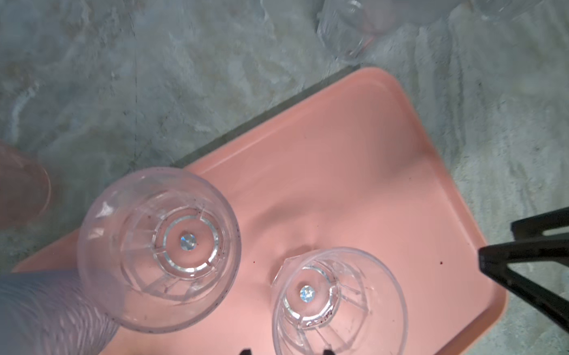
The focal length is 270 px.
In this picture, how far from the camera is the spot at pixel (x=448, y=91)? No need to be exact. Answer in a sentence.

Looking through the camera, the spot at pixel (x=448, y=91) is about 30 centimetres away.

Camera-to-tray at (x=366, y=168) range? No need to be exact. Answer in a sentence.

From the lens, the tray at (x=366, y=168) is about 27 centimetres away.

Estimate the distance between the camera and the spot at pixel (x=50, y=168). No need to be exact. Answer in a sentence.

The camera sees the spot at pixel (x=50, y=168) at a depth of 23 centimetres.

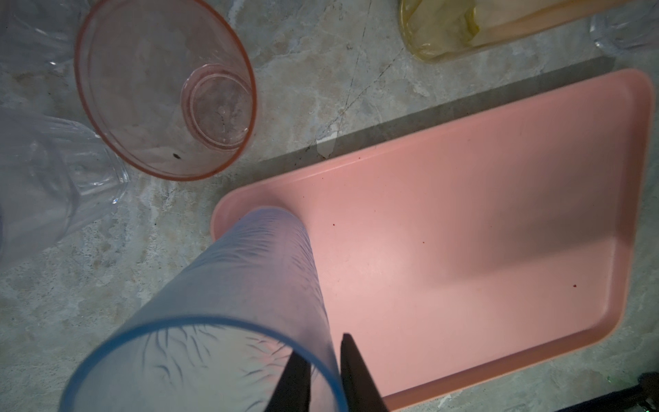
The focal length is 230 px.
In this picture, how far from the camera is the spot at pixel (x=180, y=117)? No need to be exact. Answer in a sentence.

Looking through the camera, the spot at pixel (x=180, y=117) is about 17 centimetres away.

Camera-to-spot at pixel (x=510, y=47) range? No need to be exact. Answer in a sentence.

From the lens, the spot at pixel (x=510, y=47) is about 18 centimetres away.

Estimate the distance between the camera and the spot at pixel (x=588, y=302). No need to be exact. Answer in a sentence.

The camera sees the spot at pixel (x=588, y=302) at a depth of 26 centimetres.

